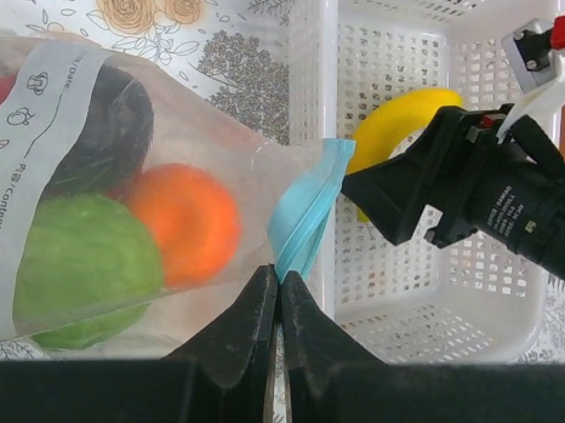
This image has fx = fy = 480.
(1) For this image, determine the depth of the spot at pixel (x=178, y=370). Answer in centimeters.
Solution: Seen from the camera, the spot at pixel (x=178, y=370) lies at a depth of 3.3 centimeters.
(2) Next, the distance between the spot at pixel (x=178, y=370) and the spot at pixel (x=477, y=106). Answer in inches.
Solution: The actual distance between the spot at pixel (x=178, y=370) and the spot at pixel (x=477, y=106) is close to 20.2 inches.
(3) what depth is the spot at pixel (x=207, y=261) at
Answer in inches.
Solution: Measured from the camera, the spot at pixel (x=207, y=261) is 10.7 inches away.
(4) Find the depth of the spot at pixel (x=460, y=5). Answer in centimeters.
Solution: Seen from the camera, the spot at pixel (x=460, y=5) lies at a depth of 43.6 centimeters.
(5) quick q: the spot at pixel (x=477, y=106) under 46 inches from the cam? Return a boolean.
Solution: true
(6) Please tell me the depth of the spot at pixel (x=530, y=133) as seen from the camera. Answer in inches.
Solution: Relative to the camera, the spot at pixel (x=530, y=133) sits at a depth of 11.0 inches.
